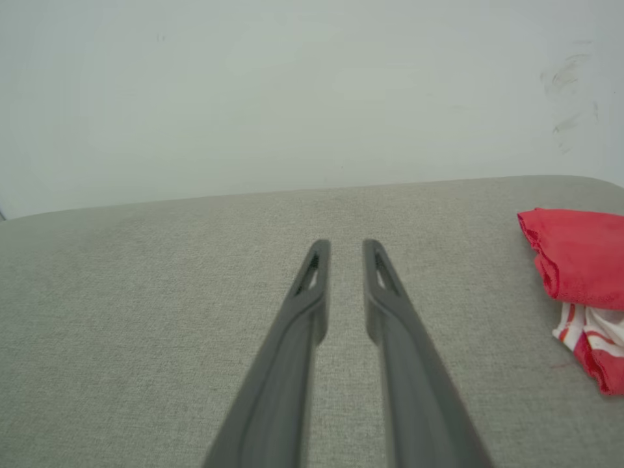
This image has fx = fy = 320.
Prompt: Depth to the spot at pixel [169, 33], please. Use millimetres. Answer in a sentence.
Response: The spot at pixel [169, 33] has a depth from the camera of 611 mm.

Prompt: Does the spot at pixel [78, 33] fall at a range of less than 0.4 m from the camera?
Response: no

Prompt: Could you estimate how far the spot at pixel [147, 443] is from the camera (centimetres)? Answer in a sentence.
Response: From the lens, the spot at pixel [147, 443] is about 20.0 cm away.

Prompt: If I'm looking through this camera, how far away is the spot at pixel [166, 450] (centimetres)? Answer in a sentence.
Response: From the viewpoint of this photo, the spot at pixel [166, 450] is 19.4 cm away.

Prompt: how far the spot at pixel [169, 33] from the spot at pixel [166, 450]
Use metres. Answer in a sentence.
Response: The distance separating the spot at pixel [169, 33] and the spot at pixel [166, 450] is roughly 0.680 m.

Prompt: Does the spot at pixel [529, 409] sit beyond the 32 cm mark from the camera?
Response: no

